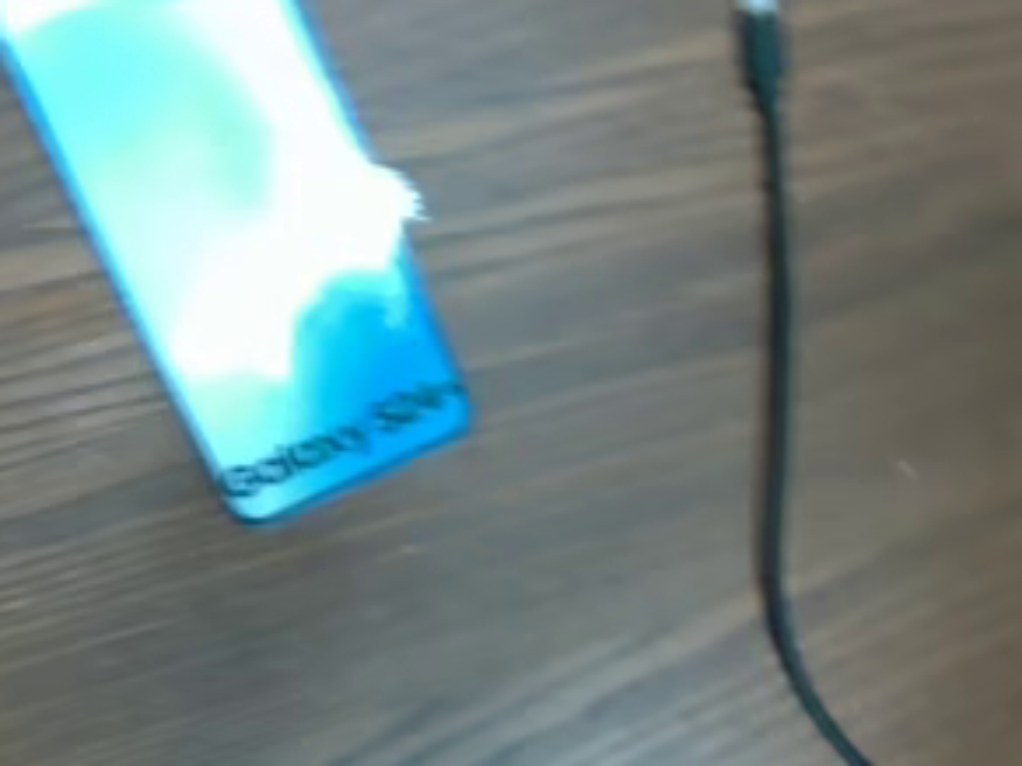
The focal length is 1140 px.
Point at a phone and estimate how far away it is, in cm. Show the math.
Position in the image: (239, 208)
Edges: (105, 264), (362, 136)
Apparent size = sqrt((362 - 105)^2 + (264 - 136)^2) = 287 px
Actual size: about 7.7 cm
Distance from the camera = focal length * actual size / apparent size = 1140 * 7.7 / 287 = 30.6 cm
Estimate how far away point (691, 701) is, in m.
0.36
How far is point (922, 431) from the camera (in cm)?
35.9
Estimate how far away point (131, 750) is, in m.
0.34
